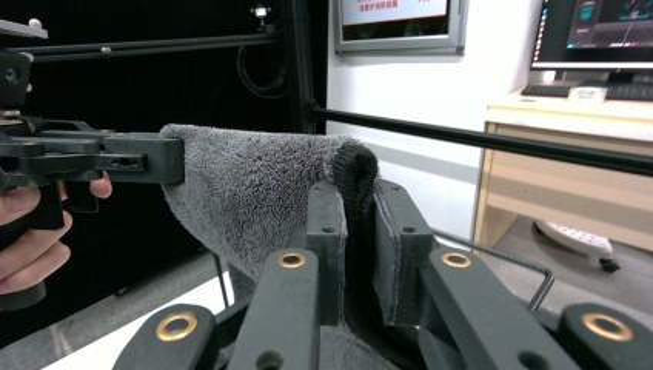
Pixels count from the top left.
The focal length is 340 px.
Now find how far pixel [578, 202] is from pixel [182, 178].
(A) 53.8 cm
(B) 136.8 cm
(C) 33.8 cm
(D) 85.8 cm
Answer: B
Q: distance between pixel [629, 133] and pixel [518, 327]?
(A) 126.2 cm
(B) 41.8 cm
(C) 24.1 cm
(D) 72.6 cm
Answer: A
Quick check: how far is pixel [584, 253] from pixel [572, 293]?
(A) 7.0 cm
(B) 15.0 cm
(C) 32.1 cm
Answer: C
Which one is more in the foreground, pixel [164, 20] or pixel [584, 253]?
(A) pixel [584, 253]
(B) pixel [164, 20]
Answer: B
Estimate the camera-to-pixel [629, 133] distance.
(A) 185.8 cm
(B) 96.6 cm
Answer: B
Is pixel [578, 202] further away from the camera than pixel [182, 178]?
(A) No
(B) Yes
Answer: B
